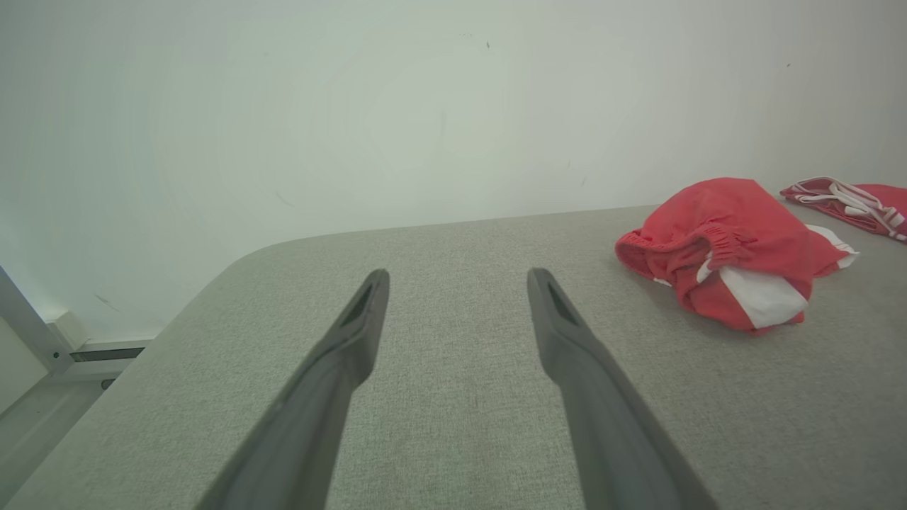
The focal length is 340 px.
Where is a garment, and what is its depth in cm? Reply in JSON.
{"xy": [723, 245], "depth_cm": 23.9}
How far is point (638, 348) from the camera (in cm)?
26.2
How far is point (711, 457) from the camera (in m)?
0.194
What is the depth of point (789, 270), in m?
0.230
